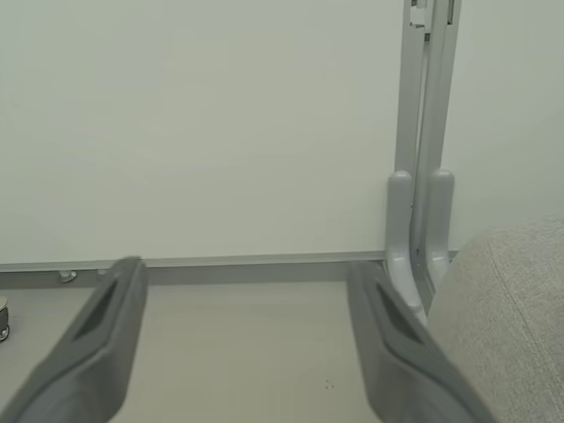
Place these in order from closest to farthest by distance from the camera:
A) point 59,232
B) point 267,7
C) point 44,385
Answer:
point 44,385
point 267,7
point 59,232

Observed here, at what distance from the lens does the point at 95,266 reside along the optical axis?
3.166ft

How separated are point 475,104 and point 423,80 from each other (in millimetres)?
87

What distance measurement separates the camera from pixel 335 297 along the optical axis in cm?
94.3

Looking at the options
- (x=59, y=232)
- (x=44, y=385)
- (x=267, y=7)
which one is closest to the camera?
(x=44, y=385)

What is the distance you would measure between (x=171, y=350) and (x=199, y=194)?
0.912 feet

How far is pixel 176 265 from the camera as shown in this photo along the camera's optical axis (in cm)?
96.2

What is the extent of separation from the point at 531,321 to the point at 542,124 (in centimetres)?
51.3

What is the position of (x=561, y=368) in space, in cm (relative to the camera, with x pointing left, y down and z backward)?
(-18.9, 10.7, -35.9)

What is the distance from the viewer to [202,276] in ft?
3.291

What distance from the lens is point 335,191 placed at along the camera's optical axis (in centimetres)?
88.5

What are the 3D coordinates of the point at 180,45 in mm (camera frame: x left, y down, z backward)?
(156, -253, -767)

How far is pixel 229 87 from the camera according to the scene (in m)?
0.799

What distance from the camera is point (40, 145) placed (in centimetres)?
84.5

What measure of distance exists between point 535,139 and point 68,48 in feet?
2.433

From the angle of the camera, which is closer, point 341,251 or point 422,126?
point 422,126

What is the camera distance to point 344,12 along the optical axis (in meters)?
0.749

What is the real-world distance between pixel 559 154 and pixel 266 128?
0.461 m

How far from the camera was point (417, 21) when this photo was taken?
754 millimetres

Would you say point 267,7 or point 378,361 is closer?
point 378,361

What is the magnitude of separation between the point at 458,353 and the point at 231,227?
0.534 meters

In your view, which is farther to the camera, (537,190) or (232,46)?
(537,190)

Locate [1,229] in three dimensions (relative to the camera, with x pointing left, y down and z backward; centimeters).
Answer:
(54.6, 3.5, -92.9)
